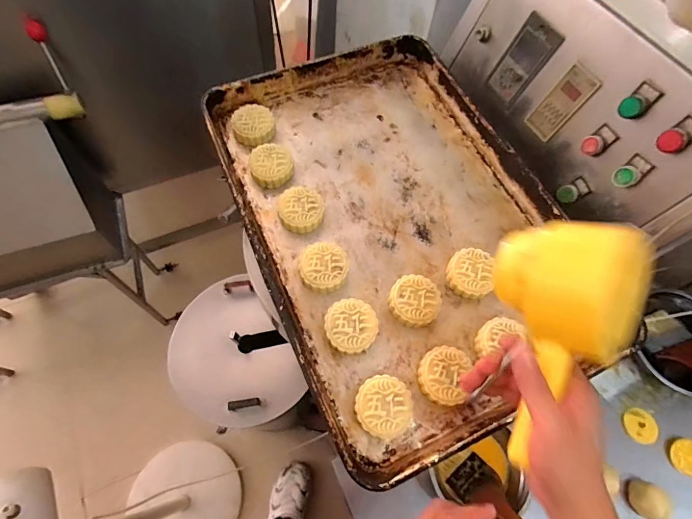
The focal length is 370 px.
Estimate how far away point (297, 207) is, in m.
0.533
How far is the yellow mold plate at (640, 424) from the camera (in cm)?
67.4
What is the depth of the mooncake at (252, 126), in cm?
60.4
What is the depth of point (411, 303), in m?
0.488
